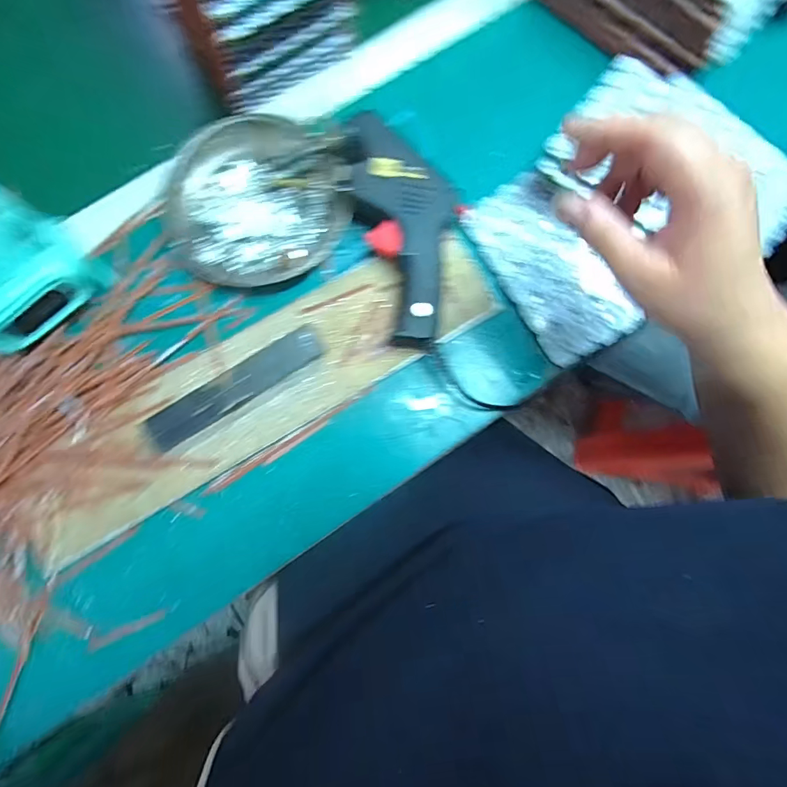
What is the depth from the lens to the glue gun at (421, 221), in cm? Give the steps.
Edge pixels: (367, 112), (432, 343)
Physical size parallel to the image plane ≈ 18.9 cm
Size in the image = √((432 − 367)² + (343 − 112)²) = 240 px
Focal length ≈ 430 px
Depth = focal length × physical size ÷ size in the image = 430 × 18.9 ÷ 240 = 33.9 cm
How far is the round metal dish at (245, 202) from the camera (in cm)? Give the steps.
Edge pixels: (161, 201), (350, 202)
Physical size parallel to the image plane ≈ 15.2 cm
Size in the image = √((350 − 161)² + (202 − 201)²) = 189 px
Depth = focal length × physical size ÷ size in the image = 430 × 15.2 ÷ 189 = 34.6 cm
